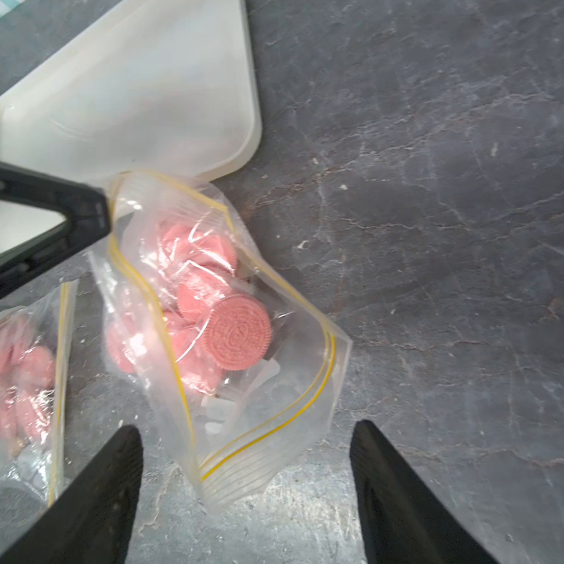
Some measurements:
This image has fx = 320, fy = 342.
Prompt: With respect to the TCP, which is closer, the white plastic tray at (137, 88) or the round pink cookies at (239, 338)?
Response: round pink cookies

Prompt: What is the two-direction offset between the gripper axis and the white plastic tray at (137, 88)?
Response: left: 0.116 m, up: 0.092 m

